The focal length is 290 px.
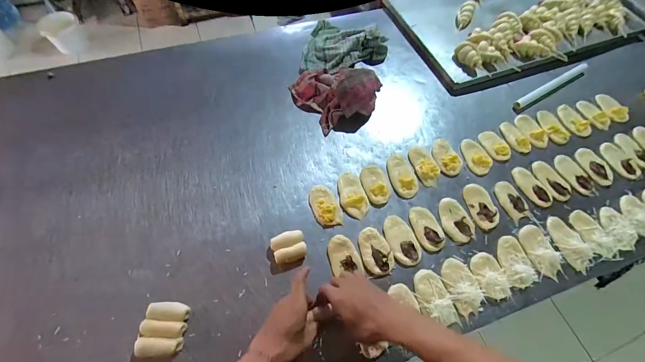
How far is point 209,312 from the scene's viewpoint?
19.48 inches

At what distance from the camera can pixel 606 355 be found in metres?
1.221

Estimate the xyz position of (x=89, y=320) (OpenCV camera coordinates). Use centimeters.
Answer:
(-39.2, 23.5, 48.3)

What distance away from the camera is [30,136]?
626 mm

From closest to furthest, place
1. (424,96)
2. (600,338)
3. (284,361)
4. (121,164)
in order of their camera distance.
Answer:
(284,361) → (121,164) → (424,96) → (600,338)

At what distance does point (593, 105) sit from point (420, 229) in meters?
0.625

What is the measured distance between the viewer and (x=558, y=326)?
1.308 meters

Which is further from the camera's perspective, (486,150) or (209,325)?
(486,150)

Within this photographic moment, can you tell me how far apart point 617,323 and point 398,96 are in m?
1.498

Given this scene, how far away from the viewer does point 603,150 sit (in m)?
0.687

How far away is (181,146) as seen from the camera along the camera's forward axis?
2.172 feet

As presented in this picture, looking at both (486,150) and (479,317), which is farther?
(486,150)

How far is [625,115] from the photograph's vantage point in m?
0.722

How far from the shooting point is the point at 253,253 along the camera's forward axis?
0.543 metres

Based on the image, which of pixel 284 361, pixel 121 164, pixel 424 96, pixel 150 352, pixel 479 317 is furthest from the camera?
pixel 424 96

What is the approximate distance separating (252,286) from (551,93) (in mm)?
881

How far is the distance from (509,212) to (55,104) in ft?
3.539

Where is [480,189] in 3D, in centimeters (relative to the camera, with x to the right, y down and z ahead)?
(33.9, 1.8, 61.6)

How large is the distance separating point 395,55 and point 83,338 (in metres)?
0.932

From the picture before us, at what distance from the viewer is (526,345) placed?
4.429ft

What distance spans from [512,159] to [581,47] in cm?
52.2

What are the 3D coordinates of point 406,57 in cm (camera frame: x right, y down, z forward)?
(24.4, -35.9, 83.0)
